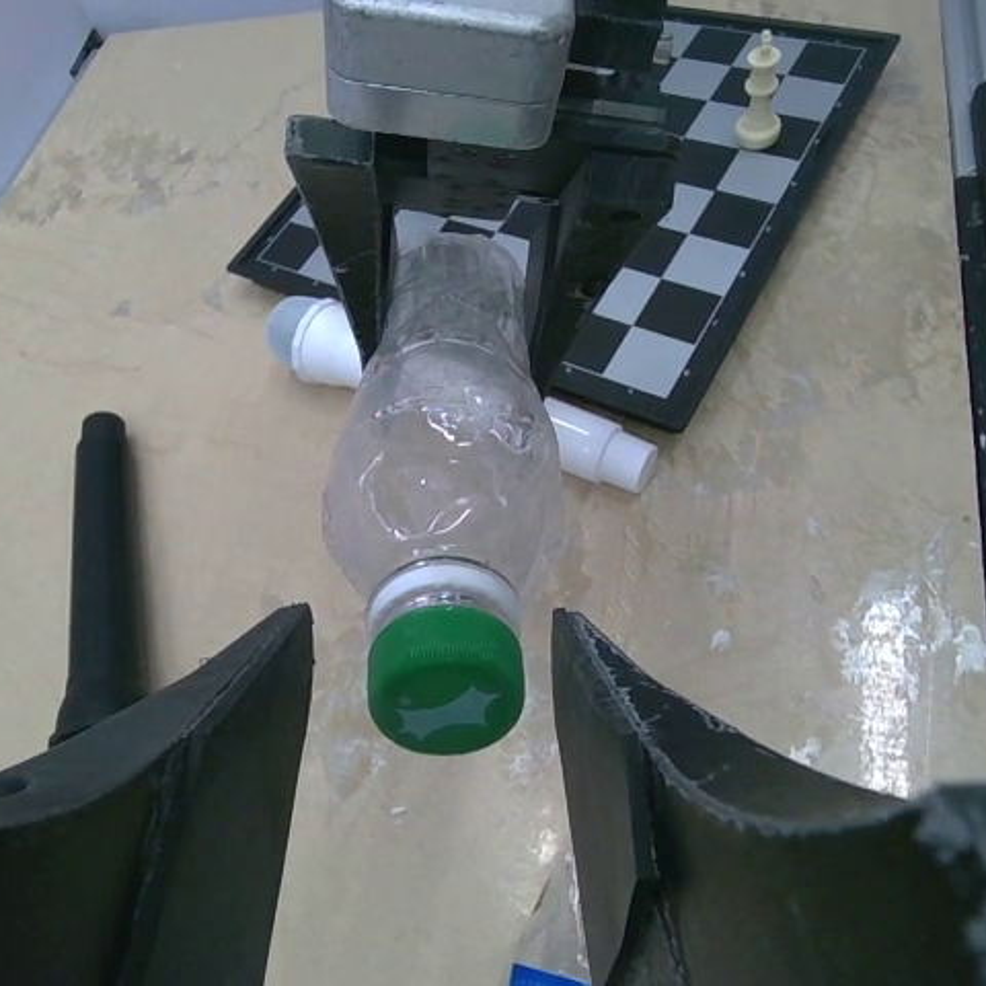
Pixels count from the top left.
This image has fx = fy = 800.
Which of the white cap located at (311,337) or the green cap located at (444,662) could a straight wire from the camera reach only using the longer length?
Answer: the white cap
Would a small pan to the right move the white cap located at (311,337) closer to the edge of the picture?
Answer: yes
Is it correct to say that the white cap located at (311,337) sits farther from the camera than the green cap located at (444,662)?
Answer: yes
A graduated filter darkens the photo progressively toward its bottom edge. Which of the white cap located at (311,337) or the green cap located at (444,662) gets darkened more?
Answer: the green cap
